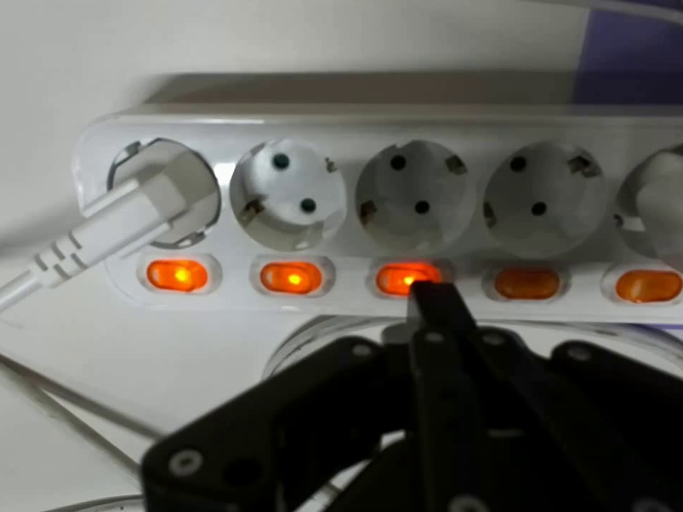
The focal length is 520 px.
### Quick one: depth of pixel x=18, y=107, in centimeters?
Approximately 20.7 cm.

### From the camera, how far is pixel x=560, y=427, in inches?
Approximately 3.5 in.

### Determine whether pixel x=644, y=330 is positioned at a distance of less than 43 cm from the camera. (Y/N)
Y.

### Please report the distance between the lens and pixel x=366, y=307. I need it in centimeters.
Approximately 19.3 cm.

